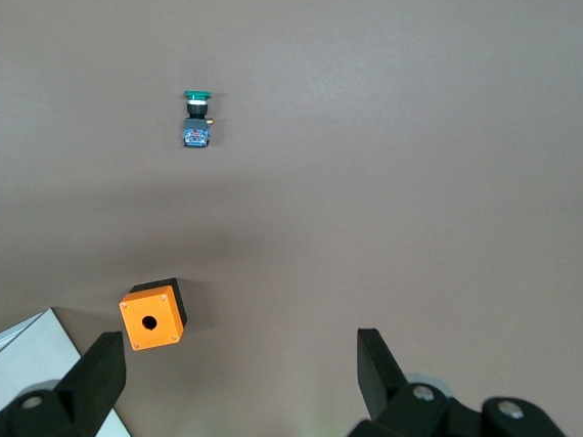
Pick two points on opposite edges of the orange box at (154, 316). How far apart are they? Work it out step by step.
Actual size ≈ 9.6 cm
Endpoints: (145, 284), (162, 345)
Size in the image = √((162 - 145)² + (345 - 284)²) = 63 px
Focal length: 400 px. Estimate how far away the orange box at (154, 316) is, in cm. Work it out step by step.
Depth = focal length × actual size / size in the image = 400 × 9.6 / 63 = 61.0 cm
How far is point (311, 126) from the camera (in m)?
0.59
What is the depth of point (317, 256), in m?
0.63
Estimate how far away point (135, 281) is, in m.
0.63
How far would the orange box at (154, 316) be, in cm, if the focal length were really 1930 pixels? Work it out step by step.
Depth = focal length × actual size / size in the image = 1930 × 9.6 / 63 = 294.1 cm
